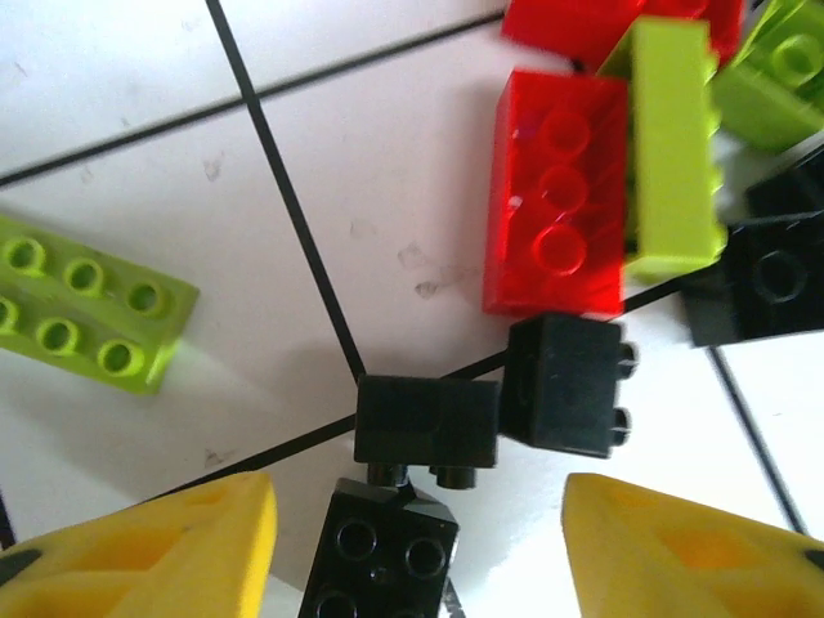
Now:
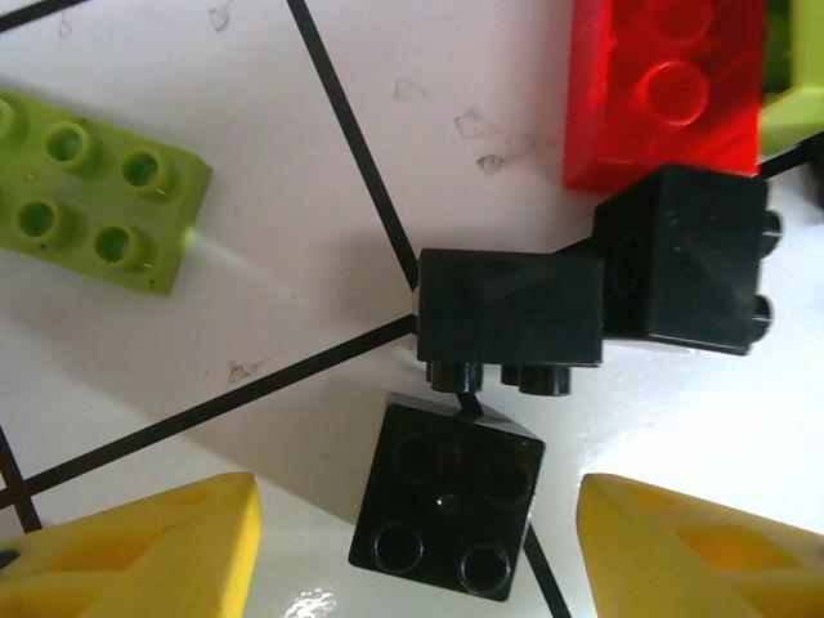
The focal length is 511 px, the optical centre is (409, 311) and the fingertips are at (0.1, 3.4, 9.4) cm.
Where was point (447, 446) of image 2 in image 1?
[379, 528]
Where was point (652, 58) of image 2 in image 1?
[543, 222]
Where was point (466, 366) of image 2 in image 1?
[393, 466]
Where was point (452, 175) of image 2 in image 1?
[395, 298]
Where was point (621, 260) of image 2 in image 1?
[523, 376]
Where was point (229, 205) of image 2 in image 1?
[211, 319]
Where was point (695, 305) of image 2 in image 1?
[568, 420]
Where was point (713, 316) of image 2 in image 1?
[582, 428]
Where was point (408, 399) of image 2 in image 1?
[353, 486]
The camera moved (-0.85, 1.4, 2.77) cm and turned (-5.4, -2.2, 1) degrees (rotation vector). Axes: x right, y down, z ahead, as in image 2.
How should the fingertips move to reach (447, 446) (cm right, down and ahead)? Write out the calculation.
In image 1: (379, 528)
Lens distortion: small
Without the rotation = (379, 528) rotated by (5.4, 2.2, -1) degrees = (403, 473)
Parallax in x = 403 − 447 = -44 px
Pixels from centre = 403 − 409 = -6 px
Depth = (focal length × move right − pixels from centre × move ahead) ÷ parallax = (511 × (-0.85) − (-6) × 2.77) ÷ (-44) = (-434.35 − (-16.62)) ÷ (-44) = -417.73 ÷ (-44) = 9.5 cm
Right of the camera = (x − centre x) × depth ÷ focal length = (447 − 409) × 9.5 ÷ 511 = 0.7 cm
Down from the camera = (y − centre y) × depth ÷ focal length = (446 − 311) × 9.5 ÷ 511 = 2.5 cm
Offset = (right, down, depth) − fingertips = (0.7, 2.5, 9.5) − (0.1, 3.4, 9.4) = (0.6, -0.9, 0.1) cm
Would the fingertips close on that exact spot? maybe
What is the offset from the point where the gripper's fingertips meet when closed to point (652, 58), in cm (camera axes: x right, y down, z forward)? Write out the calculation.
In image 1: (543, 222)
Lens distortion: small
Without the rotation = (543, 222) rotated by (5.4, 2.2, -1) degrees = (565, 168)
Parallax in y = 168 − 58 = 110 px
Pixels from centre = 168 − 311 = -143 px
Depth = (focal length × move down − pixels from centre × move ahead) ÷ parallax = (511 × 1.4 − (-143) × 2.77) ÷ 110 = (715.4 − (-396.11)) ÷ 110 = 1111.51 ÷ 110 = 10.1 cm
Right of the camera = (x − centre x) × depth ÷ focal length = (652 − 409) × 10.1 ÷ 511 = 4.8 cm
Down from the camera = (y − centre y) × depth ÷ focal length = (58 − 311) × 10.1 ÷ 511 = -5.0 cm
Offset = (right, down, depth) − fingertips = (4.8, -5.0, 10.1) − (0.1, 3.4, 9.4) = (4.7, -8.4, 0.7) cm
Would the fingertips close on that exact spot? no
